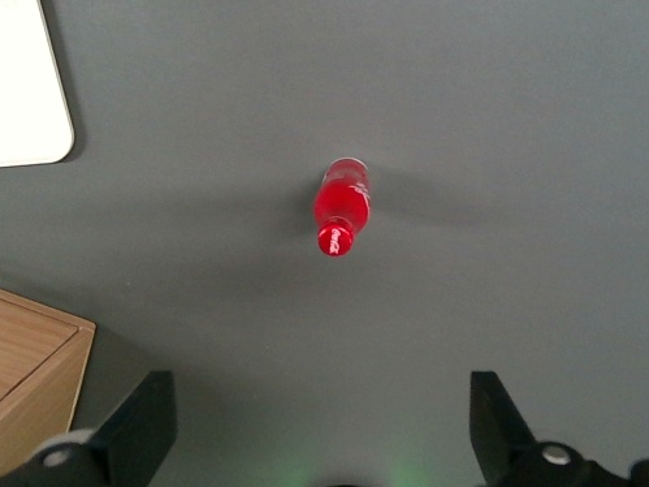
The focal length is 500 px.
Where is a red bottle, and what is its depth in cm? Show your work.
Position in the image: (344, 202)
Edge pixels: (315, 207), (368, 207)
Size in the image = 368 - 315 = 53 px
Actual size: about 4.8 cm
Depth = focal length * actual size / size in the image = 500 * 4.8 / 53 = 45.3 cm
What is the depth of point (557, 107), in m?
0.536
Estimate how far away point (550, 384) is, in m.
0.641
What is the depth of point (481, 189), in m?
0.567
